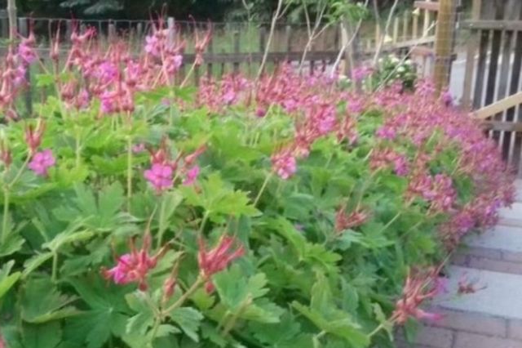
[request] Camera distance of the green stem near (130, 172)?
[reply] 5.5 ft
